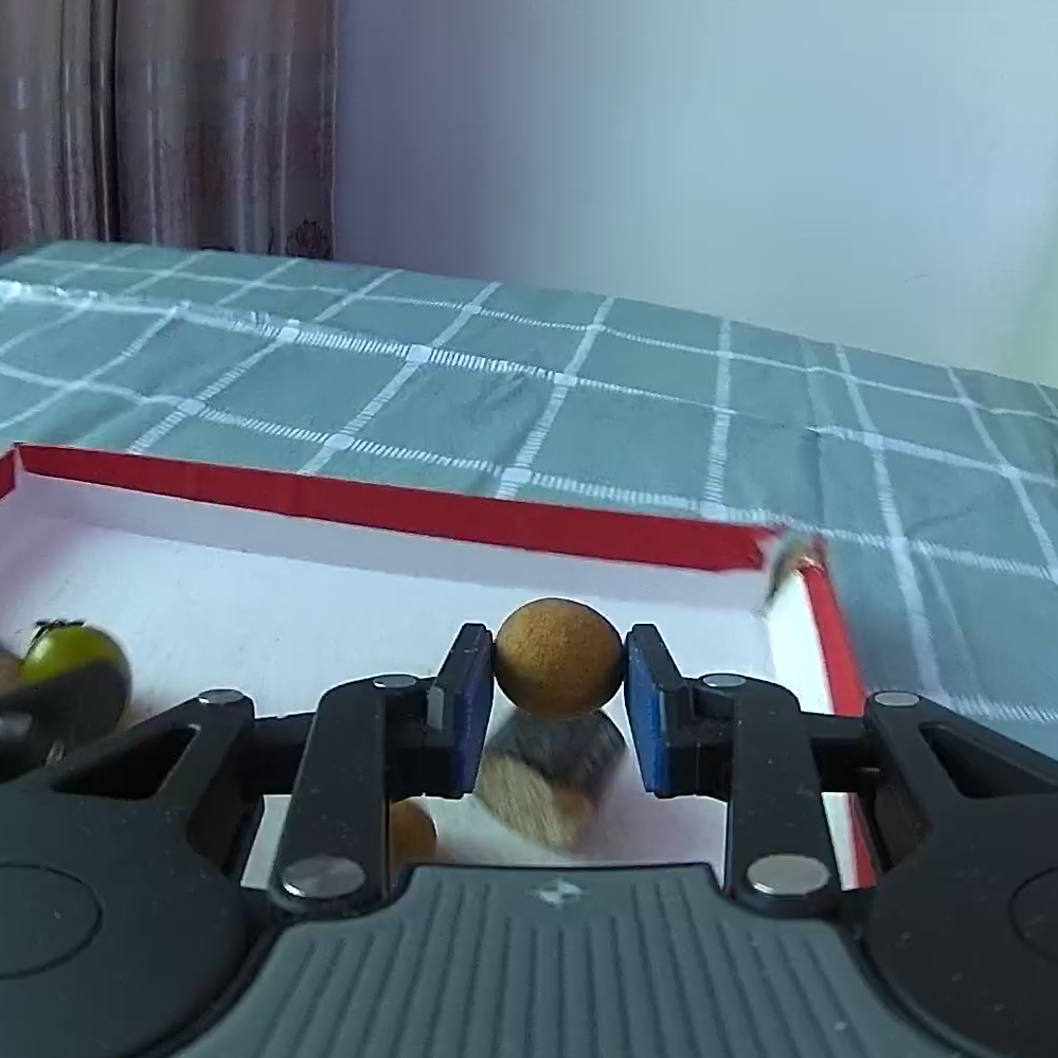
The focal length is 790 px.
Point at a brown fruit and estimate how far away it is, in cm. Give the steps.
Position in the image: (556, 649)
Opposite edges: (557, 718), (561, 599)
Apparent span = √((561 - 557)² + (718 - 599)²) = 119 px
Actual span ≈ 2.1 cm
Depth = focal length · actual span / apparent span = 790 · 2.1 / 119 = 13.9 cm
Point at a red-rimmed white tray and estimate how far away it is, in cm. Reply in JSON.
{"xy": [280, 588], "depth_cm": 27.3}
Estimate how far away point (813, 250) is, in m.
0.999
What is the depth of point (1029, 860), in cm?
5.2
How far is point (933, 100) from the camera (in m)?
0.843
